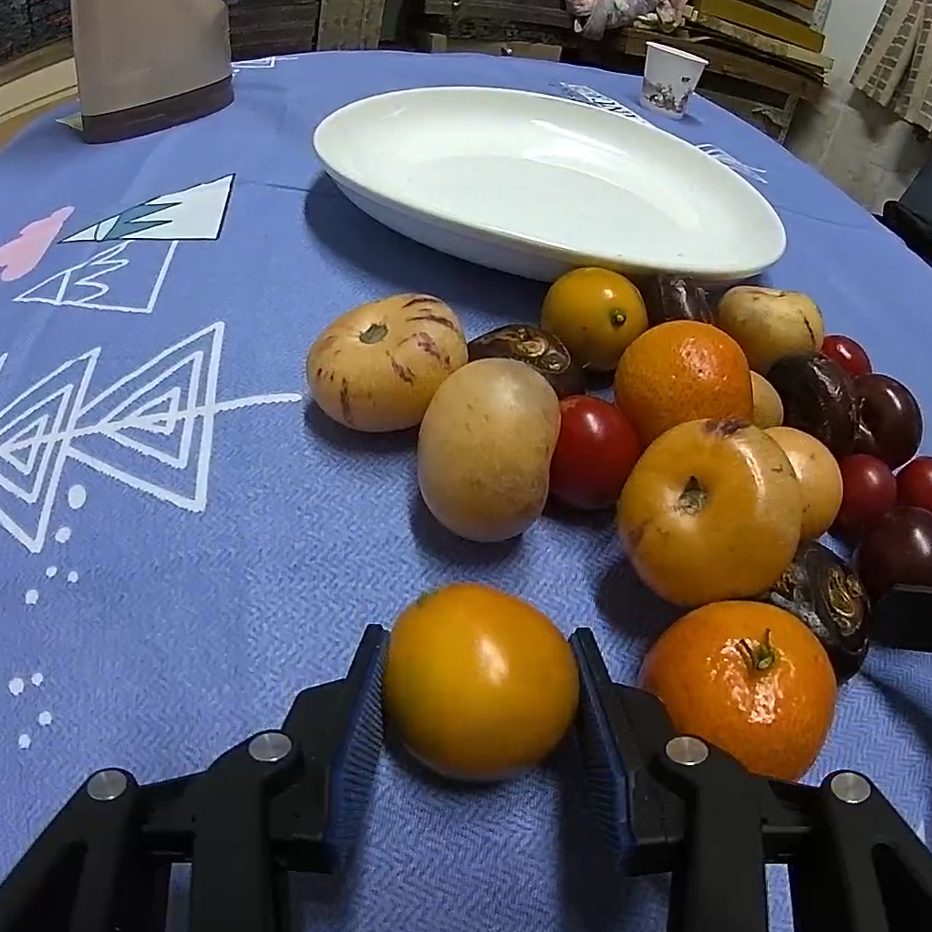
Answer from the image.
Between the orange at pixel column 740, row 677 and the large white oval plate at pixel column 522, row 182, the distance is 29 centimeters.
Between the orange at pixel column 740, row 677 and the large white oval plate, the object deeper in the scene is the large white oval plate.
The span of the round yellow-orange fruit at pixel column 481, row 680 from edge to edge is 4 centimeters.
